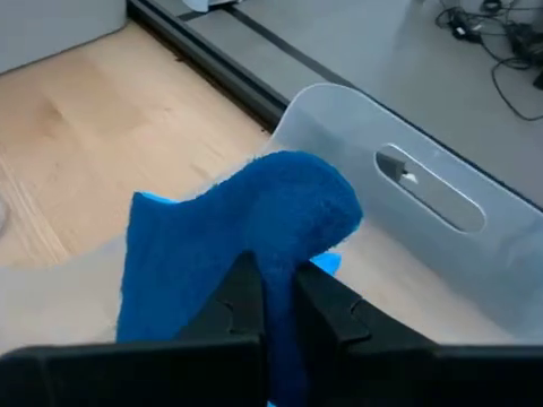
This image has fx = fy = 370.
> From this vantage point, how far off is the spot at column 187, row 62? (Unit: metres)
0.321 m
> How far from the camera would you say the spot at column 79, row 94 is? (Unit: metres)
0.288 m
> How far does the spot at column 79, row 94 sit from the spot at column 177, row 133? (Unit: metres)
0.095 m
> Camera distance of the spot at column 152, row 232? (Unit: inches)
5.6 in
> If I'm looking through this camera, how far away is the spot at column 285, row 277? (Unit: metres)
0.091 m
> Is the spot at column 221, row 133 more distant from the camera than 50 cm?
no
